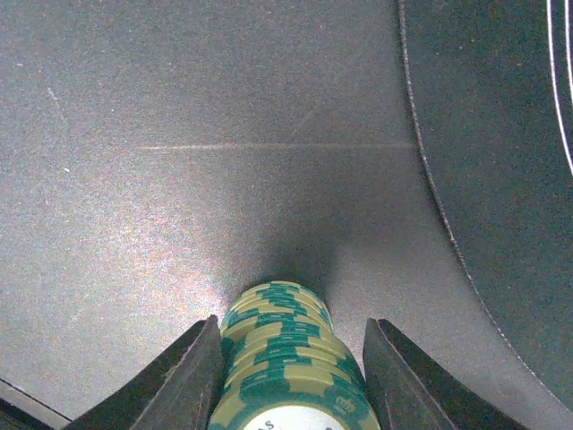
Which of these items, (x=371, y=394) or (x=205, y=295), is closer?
(x=371, y=394)

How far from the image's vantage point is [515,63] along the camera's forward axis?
0.111m

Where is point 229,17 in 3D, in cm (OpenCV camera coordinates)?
(-1.7, -6.3, 11.0)

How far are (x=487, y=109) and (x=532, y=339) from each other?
0.290 feet

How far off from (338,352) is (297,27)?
97 millimetres

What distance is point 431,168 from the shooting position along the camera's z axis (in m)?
0.119

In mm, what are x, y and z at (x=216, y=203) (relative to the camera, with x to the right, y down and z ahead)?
(-23, -4, 123)

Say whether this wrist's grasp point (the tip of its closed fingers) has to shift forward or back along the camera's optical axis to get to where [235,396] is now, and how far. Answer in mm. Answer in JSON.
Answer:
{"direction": "back", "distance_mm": 22}

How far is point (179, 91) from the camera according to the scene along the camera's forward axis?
115 millimetres

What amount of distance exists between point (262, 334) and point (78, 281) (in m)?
0.081

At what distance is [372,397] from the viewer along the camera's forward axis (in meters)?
0.086

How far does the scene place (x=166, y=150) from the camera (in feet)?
0.390

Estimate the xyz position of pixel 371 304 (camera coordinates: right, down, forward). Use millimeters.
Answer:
(33, 33, 131)

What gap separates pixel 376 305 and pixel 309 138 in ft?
0.219

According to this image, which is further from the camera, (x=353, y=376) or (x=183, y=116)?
(x=183, y=116)

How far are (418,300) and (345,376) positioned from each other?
0.065 m

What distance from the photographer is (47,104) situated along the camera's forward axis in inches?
4.56

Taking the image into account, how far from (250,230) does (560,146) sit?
0.358 ft

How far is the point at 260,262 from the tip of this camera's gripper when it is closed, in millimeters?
38

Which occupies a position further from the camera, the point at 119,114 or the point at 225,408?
the point at 119,114

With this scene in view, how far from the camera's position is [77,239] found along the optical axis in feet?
0.413

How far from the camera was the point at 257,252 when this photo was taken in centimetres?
12.7

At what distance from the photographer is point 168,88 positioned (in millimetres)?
115

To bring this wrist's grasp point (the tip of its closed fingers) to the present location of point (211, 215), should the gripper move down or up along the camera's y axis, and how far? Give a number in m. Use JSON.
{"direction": "up", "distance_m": 0.034}

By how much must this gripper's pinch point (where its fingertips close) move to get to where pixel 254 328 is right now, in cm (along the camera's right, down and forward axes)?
(-1.1, -0.2, 0.1)
